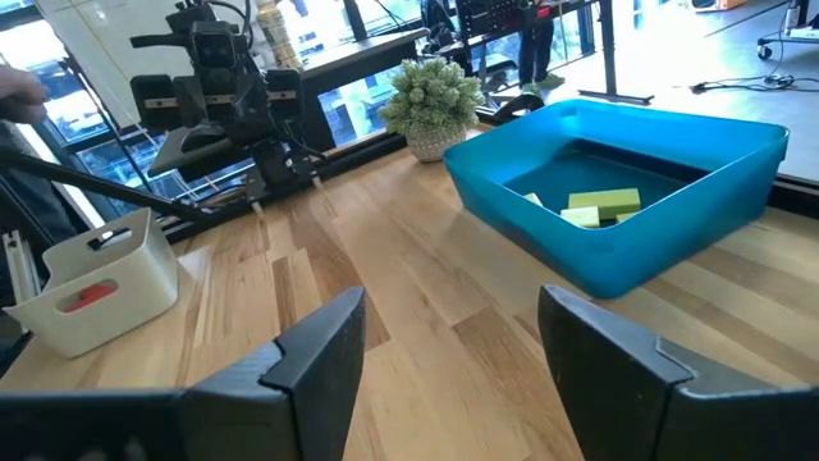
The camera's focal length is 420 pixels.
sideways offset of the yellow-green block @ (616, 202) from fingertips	16.7 centimetres right
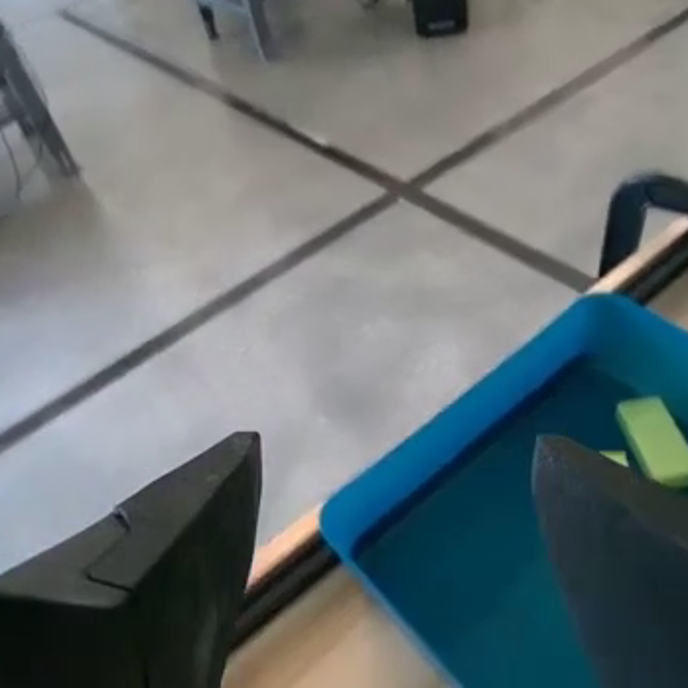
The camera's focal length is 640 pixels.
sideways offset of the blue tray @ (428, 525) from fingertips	3.9 centimetres right
